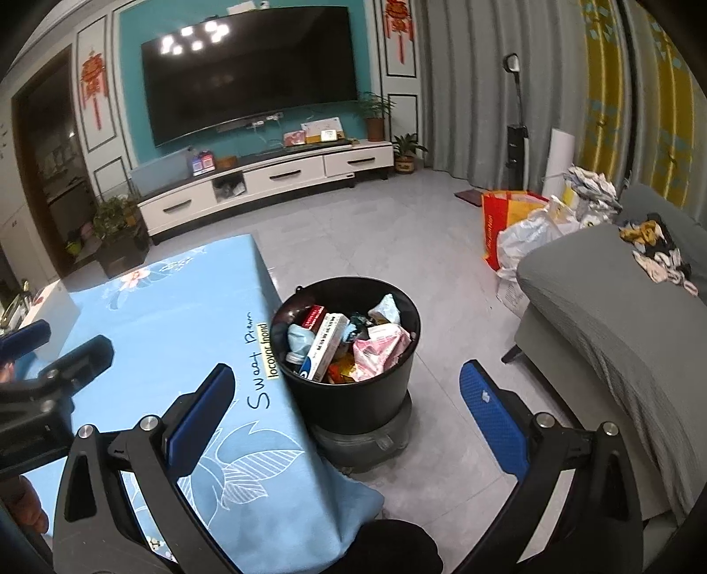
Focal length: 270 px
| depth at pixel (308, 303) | 19 inches |
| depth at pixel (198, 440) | 3 inches |
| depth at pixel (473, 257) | 49 inches |
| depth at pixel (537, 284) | 20 inches |
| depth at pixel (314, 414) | 15 inches |
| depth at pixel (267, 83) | 61 inches |
